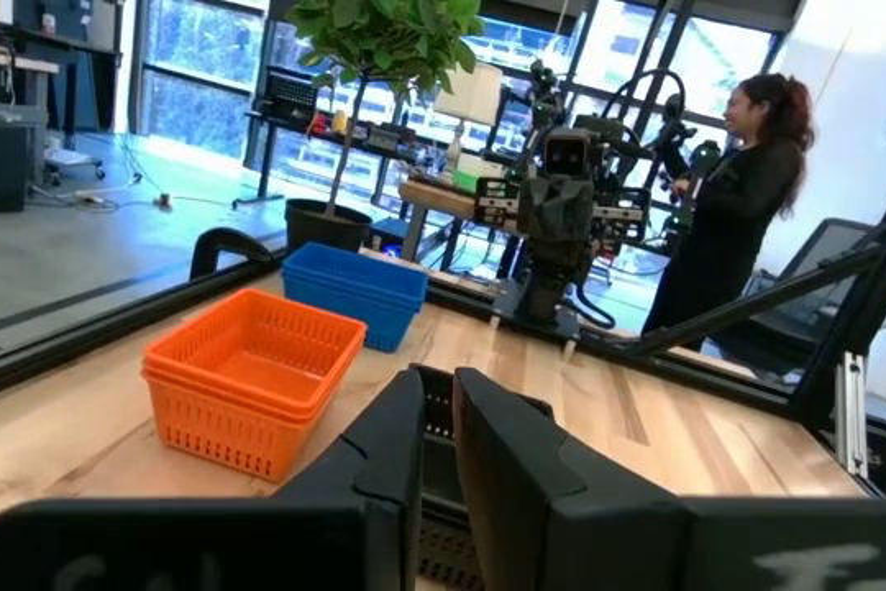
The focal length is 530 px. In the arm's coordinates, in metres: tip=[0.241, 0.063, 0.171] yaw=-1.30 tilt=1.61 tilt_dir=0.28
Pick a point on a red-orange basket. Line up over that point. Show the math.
Red-orange basket: at (256, 335)
Where the gripper would land: below the picture
Offset right in the picture ≈ -0.093 m
Offset up in the picture ≈ 0.335 m
Picture right, in the arm's axes = (cos(yaw), sin(yaw)) = (cos(-1.30), sin(-1.30)) = (0.267, -0.964)
Picture up, in the arm's axes = (-sin(yaw), cos(yaw)) = (0.964, 0.267)
Move = offset right × picture right + offset up × picture up = -0.093 × (0.267, -0.964) + 0.335 × (0.964, 0.267) = (0.298, 0.179) m
New position = tip + move = (0.241, 0.063) + (0.298, 0.179) = (0.539, 0.242) m
Length of the move = √(0.298² + 0.179²) = 0.348 m
Lined up before moving (within 0.02 m)? 0.348 ≥ 0.02, so no
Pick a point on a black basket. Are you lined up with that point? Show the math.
Black basket: at (450, 567)
Where the gripper would land: below the picture
Offset right in the picture ≈ 0.066 m
Offset up in the picture ≈ 0.133 m
Picture right, in the arm's axes = (cos(yaw), sin(yaw)) = (cos(-1.30), sin(-1.30)) = (0.267, -0.964)
Picture up, in the arm's axes = (-sin(yaw), cos(yaw)) = (0.964, 0.267)
Move = offset right × picture right + offset up × picture up = 0.066 × (0.267, -0.964) + 0.133 × (0.964, 0.267) = (0.146, -0.028) m
New position = tip + move = (0.241, 0.063) + (0.146, -0.028) = (0.387, 0.035) m
Length of the move = √(0.146² + (-0.028)²) = 0.149 m
Lined up (within 0.02 m)? 0.149 ≥ 0.02, so no
